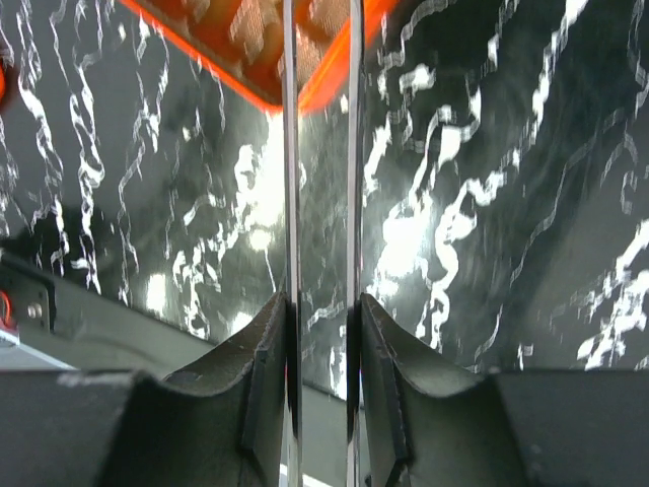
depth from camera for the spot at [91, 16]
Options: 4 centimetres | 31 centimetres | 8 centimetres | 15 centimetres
31 centimetres
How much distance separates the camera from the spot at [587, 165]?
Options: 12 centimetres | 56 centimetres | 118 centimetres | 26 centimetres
26 centimetres
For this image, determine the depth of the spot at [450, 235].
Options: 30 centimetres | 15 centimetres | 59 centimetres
30 centimetres
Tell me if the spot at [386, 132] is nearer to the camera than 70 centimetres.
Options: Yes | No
Yes
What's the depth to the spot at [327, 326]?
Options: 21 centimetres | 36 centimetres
36 centimetres
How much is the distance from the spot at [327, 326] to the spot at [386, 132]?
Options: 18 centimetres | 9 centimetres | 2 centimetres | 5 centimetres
18 centimetres
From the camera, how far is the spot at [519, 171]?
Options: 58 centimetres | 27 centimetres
27 centimetres
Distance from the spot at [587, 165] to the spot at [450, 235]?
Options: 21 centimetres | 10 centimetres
10 centimetres
